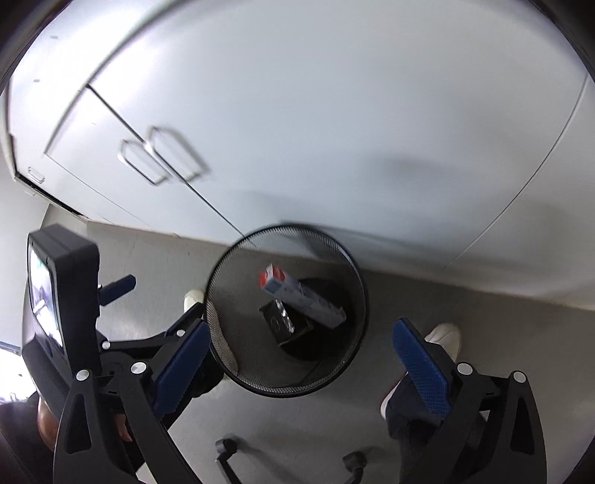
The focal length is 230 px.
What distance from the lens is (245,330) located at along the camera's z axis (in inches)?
22.56

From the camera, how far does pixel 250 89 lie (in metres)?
0.133

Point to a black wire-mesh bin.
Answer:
[286, 228]

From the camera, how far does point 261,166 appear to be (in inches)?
9.04

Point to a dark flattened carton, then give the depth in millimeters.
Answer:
[281, 322], 449 millimeters

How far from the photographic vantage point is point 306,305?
443mm

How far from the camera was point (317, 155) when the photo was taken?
7.62 inches

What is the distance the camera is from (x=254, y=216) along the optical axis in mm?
361

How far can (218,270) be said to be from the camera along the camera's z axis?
349 mm

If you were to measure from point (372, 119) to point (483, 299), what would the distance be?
55.5cm

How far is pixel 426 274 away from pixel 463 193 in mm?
291

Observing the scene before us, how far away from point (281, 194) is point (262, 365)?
17.51 inches

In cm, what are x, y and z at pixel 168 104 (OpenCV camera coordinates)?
(-12.1, -13.9, 15.1)

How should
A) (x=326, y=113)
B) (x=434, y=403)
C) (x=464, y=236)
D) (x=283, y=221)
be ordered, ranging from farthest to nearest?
(x=283, y=221), (x=464, y=236), (x=326, y=113), (x=434, y=403)

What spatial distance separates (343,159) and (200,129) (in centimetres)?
14.2

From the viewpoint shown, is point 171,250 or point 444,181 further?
point 171,250

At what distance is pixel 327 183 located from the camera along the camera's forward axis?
9.11 inches

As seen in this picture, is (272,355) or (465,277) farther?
(272,355)

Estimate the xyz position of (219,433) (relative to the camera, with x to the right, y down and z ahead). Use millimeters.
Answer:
(-233, 521, 488)
